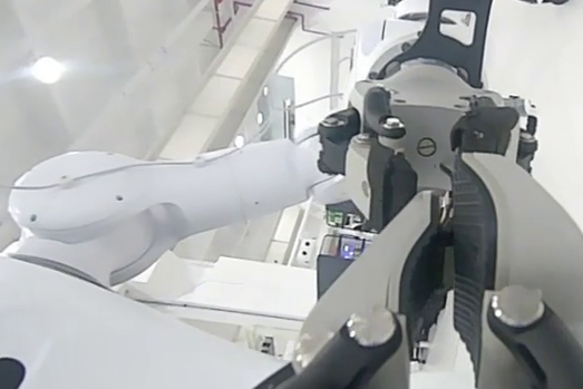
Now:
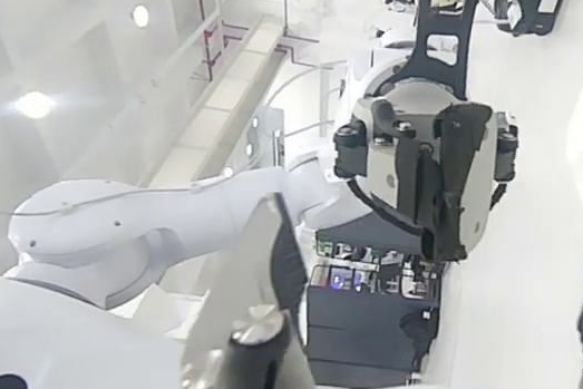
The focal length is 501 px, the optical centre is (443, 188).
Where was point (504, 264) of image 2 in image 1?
hidden
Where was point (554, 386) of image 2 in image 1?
hidden
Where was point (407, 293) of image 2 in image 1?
hidden
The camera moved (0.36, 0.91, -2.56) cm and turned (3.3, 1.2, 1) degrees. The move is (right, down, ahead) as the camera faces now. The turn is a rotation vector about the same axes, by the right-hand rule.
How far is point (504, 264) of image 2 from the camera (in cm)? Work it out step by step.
Match in image 1: hidden, so can't triangulate
Depth by eye ≈ 342.2 cm
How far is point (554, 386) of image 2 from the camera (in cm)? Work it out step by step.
Match in image 1: hidden, so can't triangulate
Depth by eye ≈ 231.3 cm
